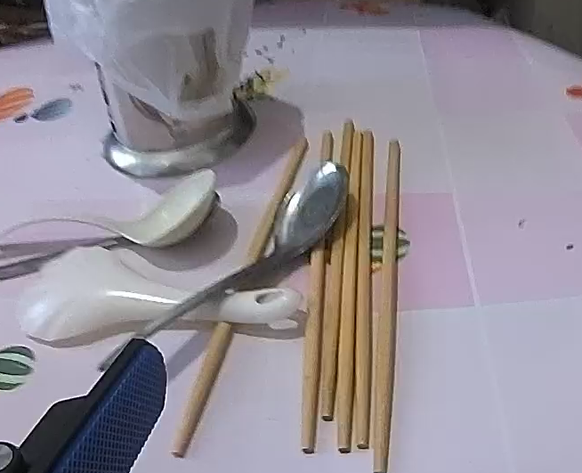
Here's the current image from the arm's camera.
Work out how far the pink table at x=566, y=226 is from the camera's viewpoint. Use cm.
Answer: About 29.0 cm.
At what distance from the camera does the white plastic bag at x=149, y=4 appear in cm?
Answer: The camera is 28.5 cm from the white plastic bag at x=149, y=4.
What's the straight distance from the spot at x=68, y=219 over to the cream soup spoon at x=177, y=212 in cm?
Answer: roughly 9.2 cm
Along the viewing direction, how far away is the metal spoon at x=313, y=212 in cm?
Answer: Roughly 30.3 cm.
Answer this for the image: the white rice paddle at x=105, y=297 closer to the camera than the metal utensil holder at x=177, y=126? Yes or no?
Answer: Yes.
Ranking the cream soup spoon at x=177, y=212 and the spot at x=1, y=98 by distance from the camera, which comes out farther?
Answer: The spot at x=1, y=98 is further.
